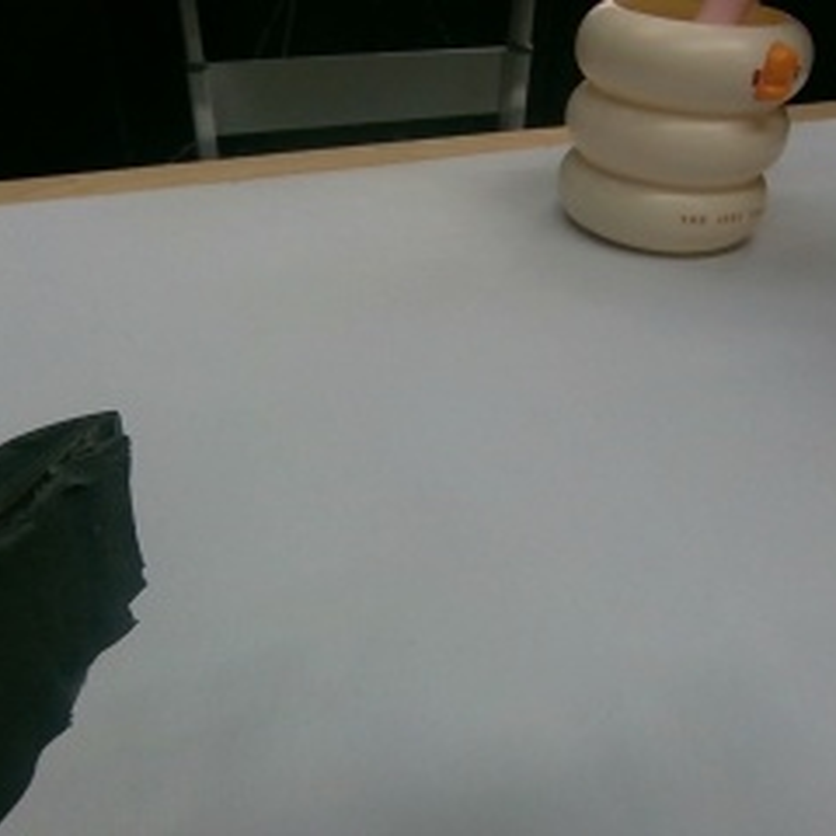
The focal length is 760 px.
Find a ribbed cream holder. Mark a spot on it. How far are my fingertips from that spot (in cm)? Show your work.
Where the fingertips would meet: at (499, 469), depth ≈ 11.4 cm
Ribbed cream holder: at (677, 120), depth ≈ 32.2 cm
Ahead = object depth − fingertip depth = 32.2 − 11.4 = 20.8 cm
Right of the fingertips ≈ 9.4 cm
Down from the fingertips ≈ -13.5 cm
Distance = √(ahead² + right² + down²) = √(20.8² + 9.4² + (-13.5)²) = 26.5 cm
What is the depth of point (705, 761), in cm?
16.0
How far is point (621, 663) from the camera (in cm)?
17.8
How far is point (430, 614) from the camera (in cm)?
18.8
